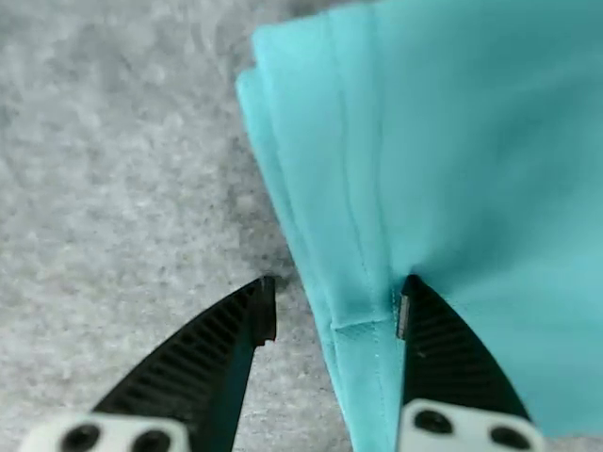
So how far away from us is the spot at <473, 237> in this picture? 0.132 meters.
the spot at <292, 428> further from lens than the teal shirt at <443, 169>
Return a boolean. True
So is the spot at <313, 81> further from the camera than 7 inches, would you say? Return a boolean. False
